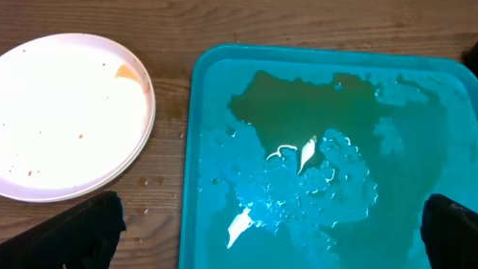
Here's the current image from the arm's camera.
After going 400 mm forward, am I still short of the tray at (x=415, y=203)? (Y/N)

N

